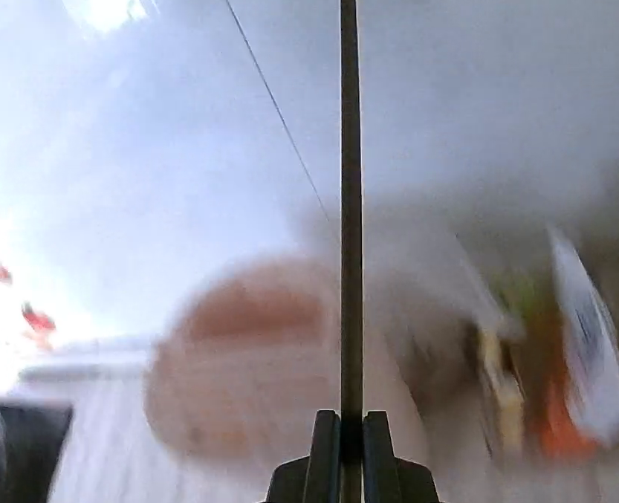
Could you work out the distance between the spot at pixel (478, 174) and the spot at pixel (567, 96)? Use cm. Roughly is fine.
9 centimetres

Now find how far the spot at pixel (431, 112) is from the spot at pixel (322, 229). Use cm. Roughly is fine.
13 centimetres

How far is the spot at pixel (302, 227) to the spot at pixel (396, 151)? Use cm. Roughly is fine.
10 centimetres

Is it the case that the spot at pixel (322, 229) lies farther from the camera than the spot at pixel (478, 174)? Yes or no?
Yes

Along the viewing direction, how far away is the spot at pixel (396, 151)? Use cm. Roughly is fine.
31 centimetres

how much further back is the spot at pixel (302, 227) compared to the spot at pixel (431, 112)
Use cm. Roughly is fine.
9 centimetres

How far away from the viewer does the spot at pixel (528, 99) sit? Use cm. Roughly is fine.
26 centimetres

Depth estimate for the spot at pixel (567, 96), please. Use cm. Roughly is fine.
25 centimetres

